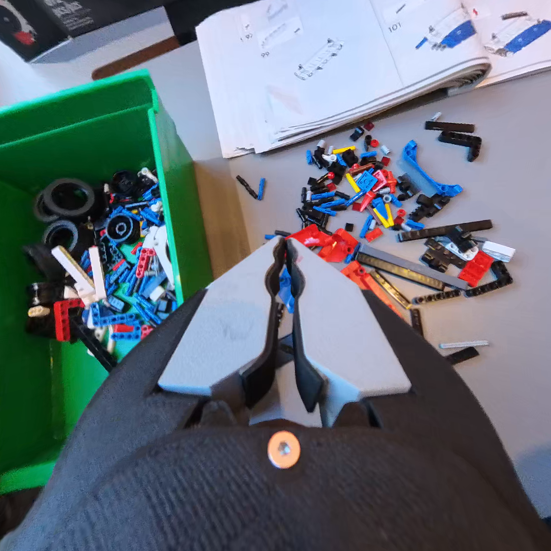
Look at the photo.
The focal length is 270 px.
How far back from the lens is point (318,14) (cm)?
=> 28.7 centimeters, roughly.
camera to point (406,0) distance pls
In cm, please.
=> Around 24.9 centimeters.
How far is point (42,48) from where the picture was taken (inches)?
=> 13.6 inches, roughly.
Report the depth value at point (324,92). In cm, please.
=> I'd estimate 27.4 centimeters.
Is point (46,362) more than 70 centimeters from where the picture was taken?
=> Nope
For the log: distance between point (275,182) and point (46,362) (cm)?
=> Roughly 30.1 centimeters.
